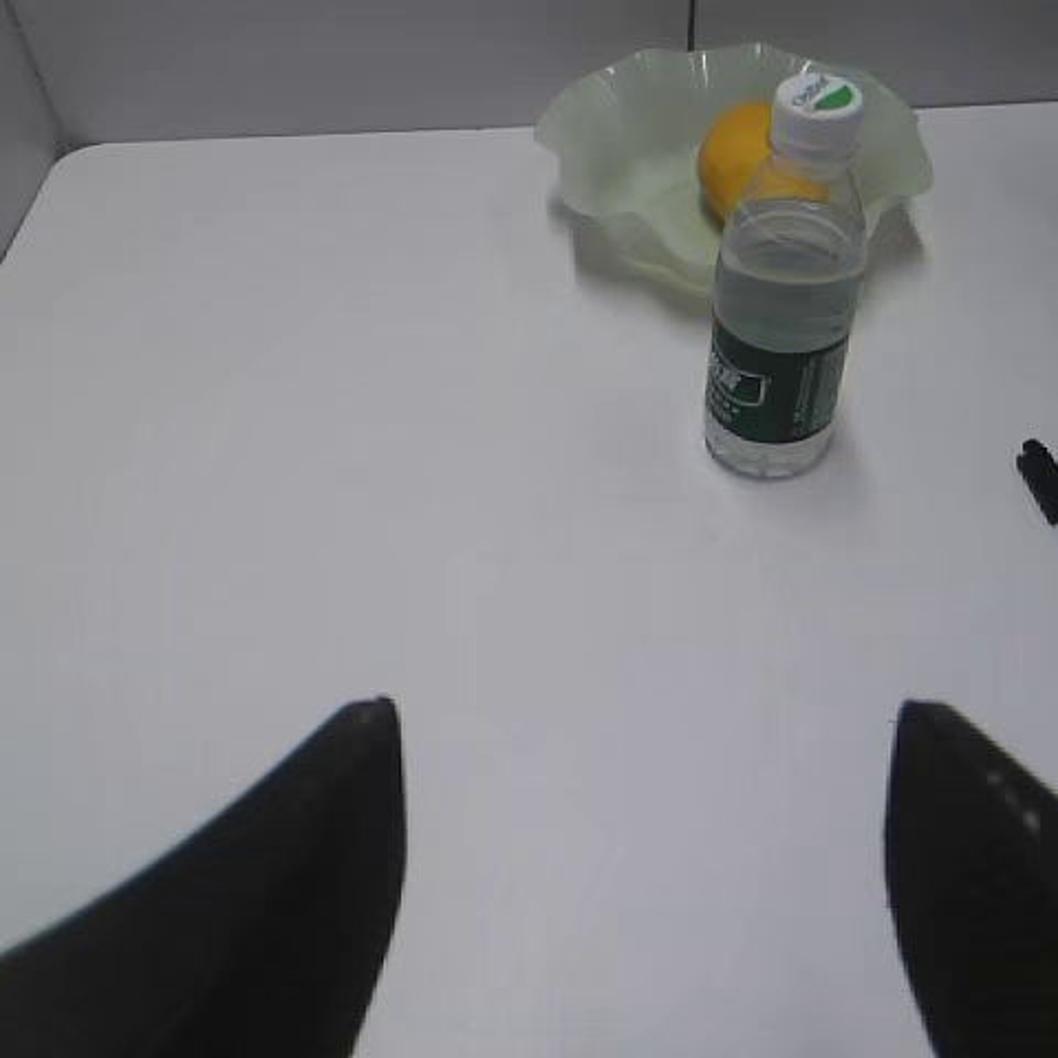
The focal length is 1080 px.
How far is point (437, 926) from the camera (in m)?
0.348
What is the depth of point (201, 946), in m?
0.073
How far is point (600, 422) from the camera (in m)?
0.509
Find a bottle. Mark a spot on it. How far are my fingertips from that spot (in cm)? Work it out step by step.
Where the fingertips would meet: pixel (641, 811), depth ≈ 12.0 cm
Bottle: pixel (790, 265), depth ≈ 39.4 cm
Ahead = object depth − fingertip depth = 39.4 − 12.0 = 27.4 cm
Right of the fingertips ≈ 6.0 cm
Down from the fingertips ≈ -11.7 cm
Total distance = √(ahead² + right² + down²) = √(27.4² + 6.0² + (-11.7)²) = 30.4 cm
